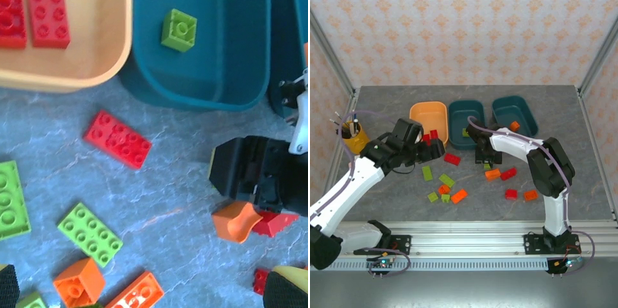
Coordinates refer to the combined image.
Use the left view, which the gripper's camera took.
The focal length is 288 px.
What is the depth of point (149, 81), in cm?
24.8
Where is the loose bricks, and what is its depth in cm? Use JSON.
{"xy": [89, 235], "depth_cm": 27.8}
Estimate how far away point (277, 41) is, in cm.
36.0
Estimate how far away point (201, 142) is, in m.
0.351
